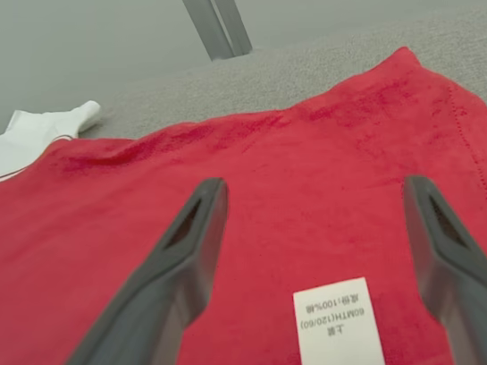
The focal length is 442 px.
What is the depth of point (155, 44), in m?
0.736
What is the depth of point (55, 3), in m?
0.703
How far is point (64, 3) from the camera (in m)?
0.702
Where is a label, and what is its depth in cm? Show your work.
Pixel: (339, 335)
Edge pixels: (299, 342), (376, 327)
Apparent span = √((376 - 299)² + (342 - 327)²) = 78 px
Real span ≈ 2.7 cm
Depth = focal length · real span / apparent span = 442 · 2.7 / 78 = 15.3 cm
